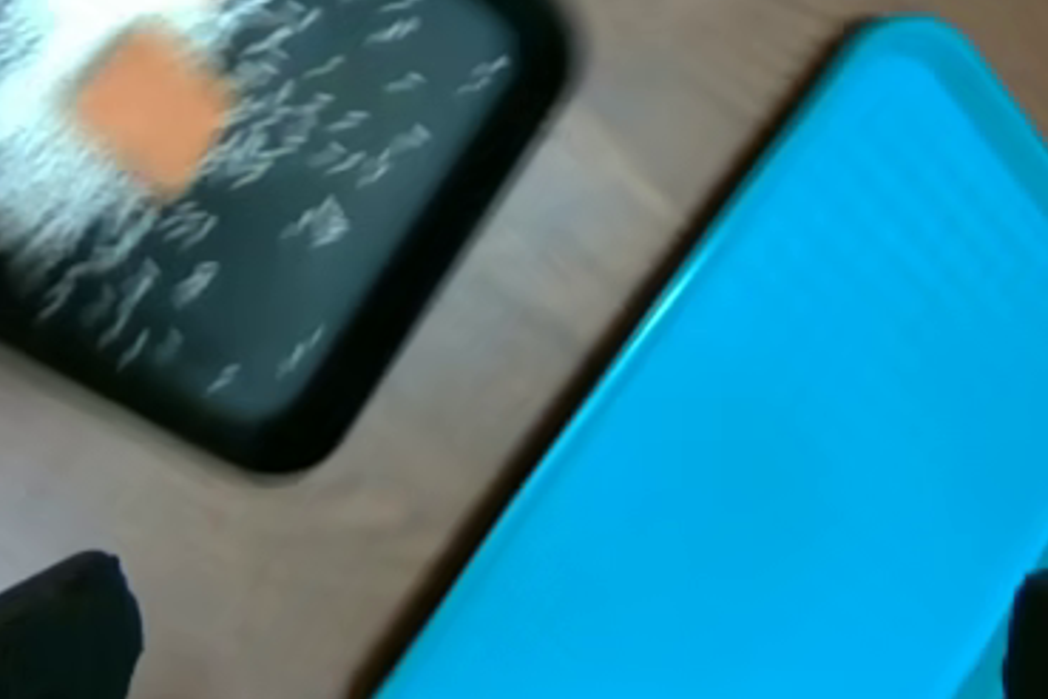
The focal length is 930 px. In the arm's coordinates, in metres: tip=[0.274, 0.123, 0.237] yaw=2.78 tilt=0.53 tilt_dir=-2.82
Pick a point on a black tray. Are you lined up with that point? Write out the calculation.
Black tray: at (251, 367)
Where the gripper would land: (276, 286)
Gap right in the image ≈ -0.010 m
Gap up in the image ≈ -0.028 m
Image right, in the arm's axes = (cos(yaw), sin(yaw)) = (cos(2.78), sin(2.78)) = (-0.935, 0.354)
Image up, in the arm's axes = (-sin(yaw), cos(yaw)) = (-0.354, -0.935)
Move = gap right * image right + gap up * image up = -0.010 * (-0.935, 0.354) + (-0.028) * (-0.354, -0.935) = (0.019, 0.023) m
New position = tip + move = (0.274, 0.123) + (0.019, 0.023) = (0.293, 0.146) m
Distance to move = sqrt(0.019^2 + 0.023^2) = 0.030 m
Lined up (within 0.02 m)? 0.030 >= 0.02, so no
